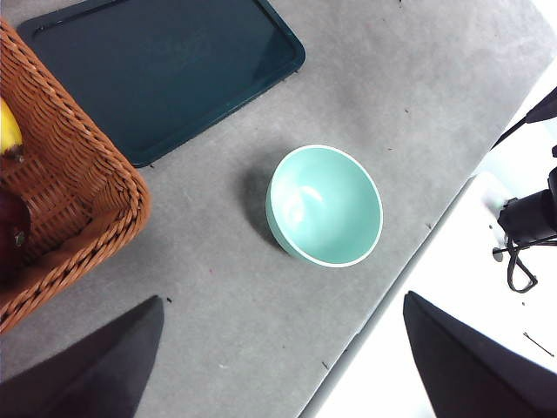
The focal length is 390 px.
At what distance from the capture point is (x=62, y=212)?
0.316m

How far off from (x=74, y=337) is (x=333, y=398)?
228mm

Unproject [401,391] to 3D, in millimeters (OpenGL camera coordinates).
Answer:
(117, -182, -398)

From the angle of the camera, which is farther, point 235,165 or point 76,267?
point 235,165

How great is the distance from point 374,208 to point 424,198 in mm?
133

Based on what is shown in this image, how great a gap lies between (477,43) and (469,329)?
697mm

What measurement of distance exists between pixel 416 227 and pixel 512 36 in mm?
482

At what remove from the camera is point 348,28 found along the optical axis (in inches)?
21.22

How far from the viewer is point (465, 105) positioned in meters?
0.591

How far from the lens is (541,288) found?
0.531m

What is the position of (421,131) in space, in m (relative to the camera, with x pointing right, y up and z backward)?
(0.184, 0.105, -0.535)

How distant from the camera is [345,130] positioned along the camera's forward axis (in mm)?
480

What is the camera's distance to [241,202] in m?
0.392

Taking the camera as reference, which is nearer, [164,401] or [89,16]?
[164,401]

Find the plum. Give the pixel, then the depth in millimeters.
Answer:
(10,229), 266 millimeters

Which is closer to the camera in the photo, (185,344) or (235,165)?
(185,344)

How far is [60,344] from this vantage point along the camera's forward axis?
0.970ft

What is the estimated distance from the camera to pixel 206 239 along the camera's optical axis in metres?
0.366
